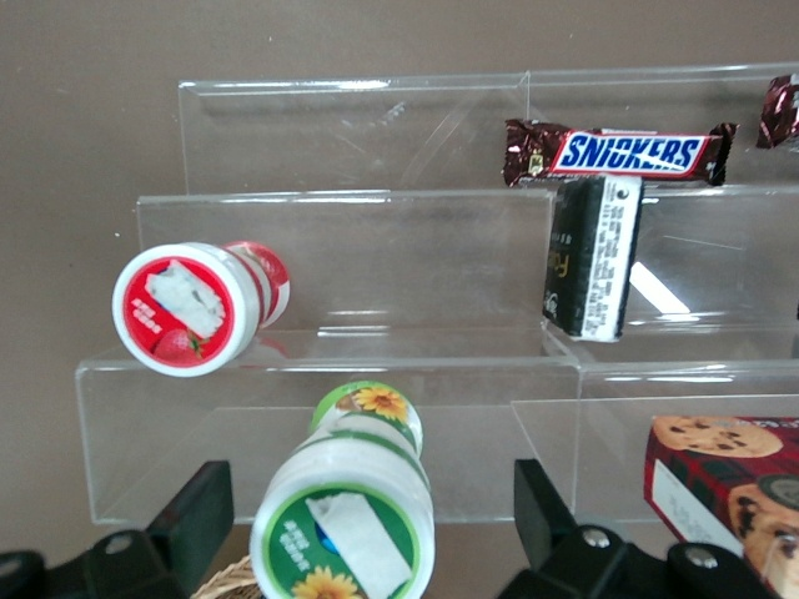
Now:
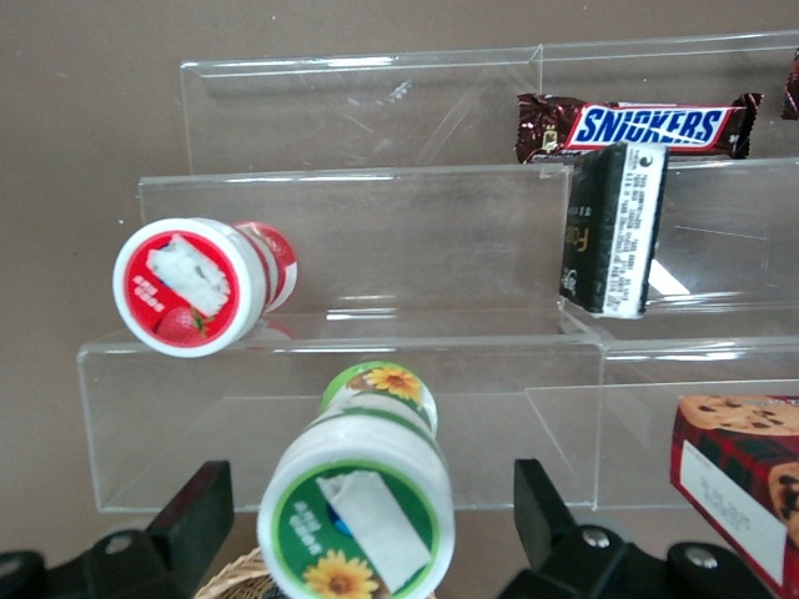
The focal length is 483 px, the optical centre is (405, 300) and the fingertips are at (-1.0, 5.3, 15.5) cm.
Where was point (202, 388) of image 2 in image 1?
[197, 402]
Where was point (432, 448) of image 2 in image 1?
[415, 470]
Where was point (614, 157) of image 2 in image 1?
[593, 190]
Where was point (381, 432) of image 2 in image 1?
[367, 456]
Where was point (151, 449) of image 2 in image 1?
[146, 462]
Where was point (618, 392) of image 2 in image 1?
[597, 408]
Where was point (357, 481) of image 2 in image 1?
[343, 502]
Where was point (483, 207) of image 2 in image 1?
[471, 230]
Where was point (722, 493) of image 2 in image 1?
[688, 511]
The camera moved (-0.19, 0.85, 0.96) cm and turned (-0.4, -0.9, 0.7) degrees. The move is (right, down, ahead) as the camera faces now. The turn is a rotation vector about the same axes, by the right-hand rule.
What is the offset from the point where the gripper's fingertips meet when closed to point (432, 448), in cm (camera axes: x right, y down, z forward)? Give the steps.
In image 1: (415, 470)
Lens distortion: small
With the camera's turn undone = (415, 470) rotated by (0.4, 0.9, -0.7) degrees = (425, 466)
Shift in y = 466 - 448 = 18 px
Pixels from centre = 466 - 300 = 166 px
Depth = (focal length * move down - pixels from centre * move ahead) / shift = (483 * 0.85 - 166 * 0.96) / 18 = (410.55 - 159.36) / 18 = 251.19 / 18 = 14.0 cm
Right of the camera = (x - centre x) * depth / focal length = (432 - 405) * 14.0 / 483 = 0.8 cm
Down from the camera = (y - centre y) * depth / focal length = (448 - 300) * 14.0 / 483 = 4.3 cm
From the fingertips = (right, down, depth) - fingertips = (0.8, 4.3, 14.0) - (-1.0, 5.3, 15.5) = (1.8, -1.0, -1.5) cm
Between the fingers? maybe
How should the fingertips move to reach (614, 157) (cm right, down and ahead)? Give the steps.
In image 1: (593, 190)
Lens distortion: small
With the camera's turn undone = (593, 190) rotated by (0.4, 0.9, -0.7) degrees = (601, 183)
Shift in y = 183 - 157 = 26 px
Pixels from centre = 183 - 300 = -117 px
Depth = (focal length * move down - pixels from centre * move ahead) / shift = (483 * 0.85 - (-117) * 0.96) / 26 = (410.55 - (-112.32)) / 26 = 522.87 / 26 = 20.1 cm
Right of the camera = (x - centre x) * depth / focal length = (614 - 405) * 20.1 / 483 = 8.7 cm
Down from the camera = (y - centre y) * depth / focal length = (157 - 300) * 20.1 / 483 = -6.0 cm
From the fingertips = (right, down, depth) - fingertips = (8.7, -6.0, 20.1) - (-1.0, 5.3, 15.5) = (9.7, -11.3, 4.6) cm
Between the fingers? no
